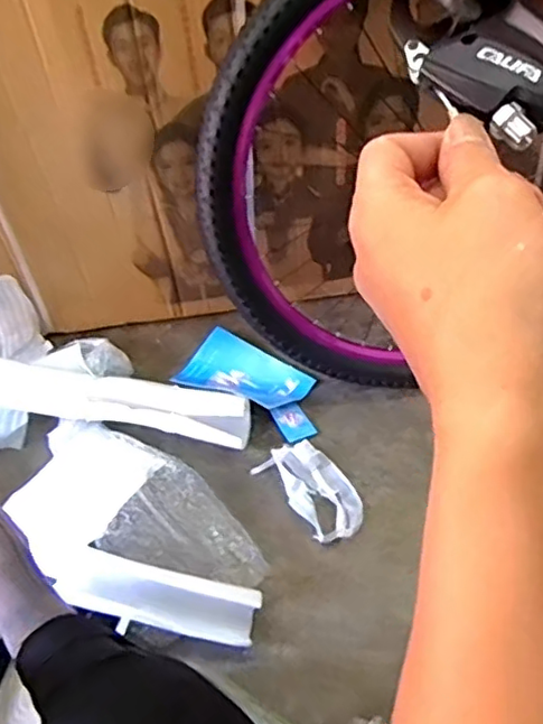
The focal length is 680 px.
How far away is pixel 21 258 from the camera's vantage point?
1119 mm

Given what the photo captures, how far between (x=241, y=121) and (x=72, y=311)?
503mm

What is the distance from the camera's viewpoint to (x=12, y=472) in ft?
3.587

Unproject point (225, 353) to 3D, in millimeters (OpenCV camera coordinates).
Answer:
(-79, -14, 1182)

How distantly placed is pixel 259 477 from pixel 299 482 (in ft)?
0.214

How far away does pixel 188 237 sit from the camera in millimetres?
1101

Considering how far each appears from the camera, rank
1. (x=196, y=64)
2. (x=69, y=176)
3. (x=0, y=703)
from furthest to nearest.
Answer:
1. (x=69, y=176)
2. (x=196, y=64)
3. (x=0, y=703)

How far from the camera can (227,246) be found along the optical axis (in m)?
0.952

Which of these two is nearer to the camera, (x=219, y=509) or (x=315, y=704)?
(x=315, y=704)

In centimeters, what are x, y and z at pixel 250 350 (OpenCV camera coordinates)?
(-3.7, -2.0, 118.8)

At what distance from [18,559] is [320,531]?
1.412 feet

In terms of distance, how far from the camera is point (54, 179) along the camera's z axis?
1.012 m

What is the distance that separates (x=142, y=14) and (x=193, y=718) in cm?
78.2

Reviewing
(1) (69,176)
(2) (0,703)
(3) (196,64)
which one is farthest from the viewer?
(1) (69,176)

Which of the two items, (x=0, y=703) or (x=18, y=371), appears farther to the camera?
(x=18, y=371)

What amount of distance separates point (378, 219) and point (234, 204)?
69.5cm

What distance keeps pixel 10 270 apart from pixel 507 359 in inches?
41.51

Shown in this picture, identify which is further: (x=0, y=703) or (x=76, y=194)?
(x=76, y=194)

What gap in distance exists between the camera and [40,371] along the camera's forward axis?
1.061 m

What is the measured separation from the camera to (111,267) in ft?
3.749

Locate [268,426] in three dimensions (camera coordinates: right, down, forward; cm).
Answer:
(-0.5, 10.3, 109.1)

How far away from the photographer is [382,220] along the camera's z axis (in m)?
0.257

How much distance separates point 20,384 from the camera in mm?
1068
